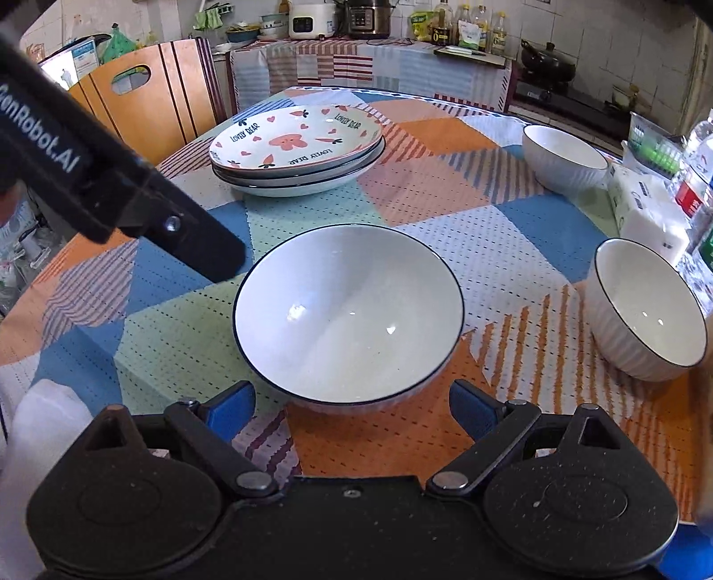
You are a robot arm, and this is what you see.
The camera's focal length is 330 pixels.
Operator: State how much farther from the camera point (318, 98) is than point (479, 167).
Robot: My estimate is 18.7 cm.
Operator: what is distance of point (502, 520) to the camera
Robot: Point (502, 520) sits about 4.3 cm away.
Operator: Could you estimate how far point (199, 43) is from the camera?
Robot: Roughly 51.1 cm from the viewpoint.
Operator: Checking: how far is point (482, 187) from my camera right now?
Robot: It's roughly 33.8 cm from the lens.
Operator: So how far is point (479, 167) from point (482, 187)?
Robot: Around 5.3 cm.
